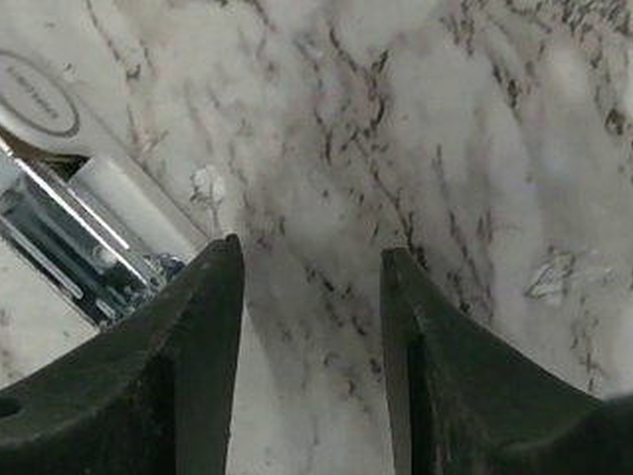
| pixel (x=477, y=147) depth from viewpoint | 144 mm |
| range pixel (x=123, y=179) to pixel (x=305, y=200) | 35 mm |
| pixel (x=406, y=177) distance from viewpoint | 148 mm |
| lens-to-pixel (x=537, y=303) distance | 152 mm |
